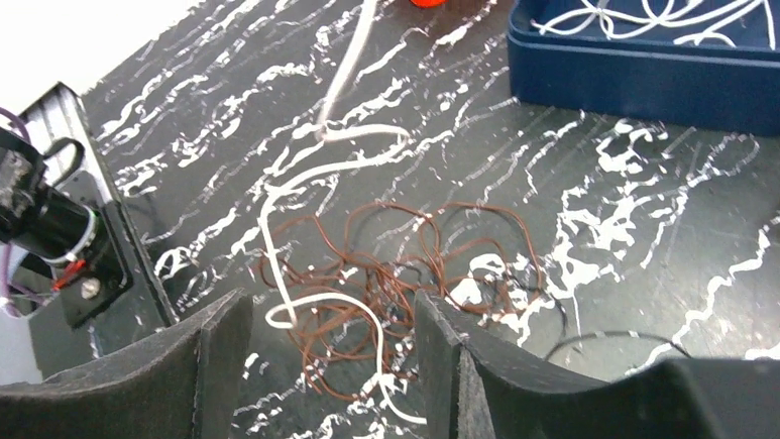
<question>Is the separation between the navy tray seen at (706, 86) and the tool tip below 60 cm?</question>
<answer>Yes</answer>
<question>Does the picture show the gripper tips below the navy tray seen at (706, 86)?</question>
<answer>Yes</answer>
